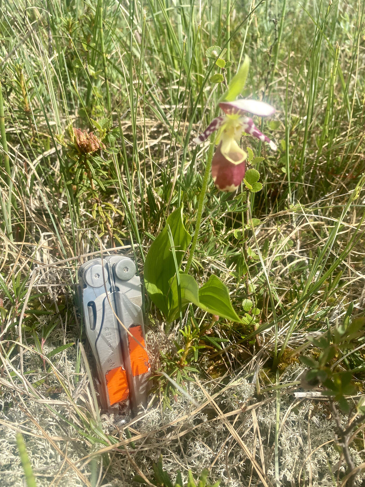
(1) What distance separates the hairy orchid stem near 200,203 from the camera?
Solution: 238 mm.
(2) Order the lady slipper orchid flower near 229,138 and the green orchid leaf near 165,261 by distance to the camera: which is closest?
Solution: The lady slipper orchid flower.
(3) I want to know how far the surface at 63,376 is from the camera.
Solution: 270 mm.
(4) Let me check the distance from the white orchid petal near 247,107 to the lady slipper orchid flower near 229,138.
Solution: 22 mm.
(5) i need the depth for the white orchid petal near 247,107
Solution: 197 mm.
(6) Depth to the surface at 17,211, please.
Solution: 331 mm.
